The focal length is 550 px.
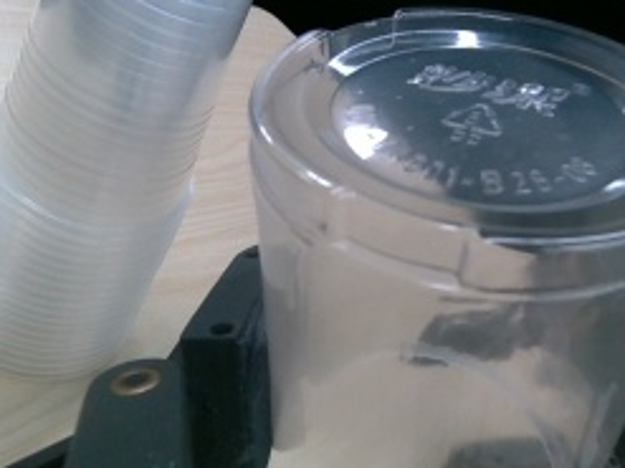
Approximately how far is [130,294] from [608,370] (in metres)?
0.20

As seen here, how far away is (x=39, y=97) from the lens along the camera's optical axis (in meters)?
0.17

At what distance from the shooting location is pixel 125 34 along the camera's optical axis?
0.509 ft

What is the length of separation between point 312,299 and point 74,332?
0.612 ft

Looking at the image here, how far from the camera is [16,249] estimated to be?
0.20 m

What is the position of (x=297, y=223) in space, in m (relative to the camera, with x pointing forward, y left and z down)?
(0.061, 0.001, -0.001)

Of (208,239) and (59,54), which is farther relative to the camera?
(208,239)

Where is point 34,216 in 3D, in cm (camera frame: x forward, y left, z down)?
(18.6, 8.8, -0.6)

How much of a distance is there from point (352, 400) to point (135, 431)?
0.03 m

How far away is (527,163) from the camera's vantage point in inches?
2.43

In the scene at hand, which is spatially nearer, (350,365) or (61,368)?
(350,365)

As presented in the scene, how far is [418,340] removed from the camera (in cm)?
5.9

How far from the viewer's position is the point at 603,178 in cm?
5.9

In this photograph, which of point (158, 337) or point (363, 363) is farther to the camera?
point (158, 337)

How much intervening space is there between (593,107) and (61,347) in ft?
0.71

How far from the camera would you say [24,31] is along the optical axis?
1.327ft

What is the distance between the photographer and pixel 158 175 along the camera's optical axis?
0.19 metres

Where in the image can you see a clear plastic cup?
(469,256)
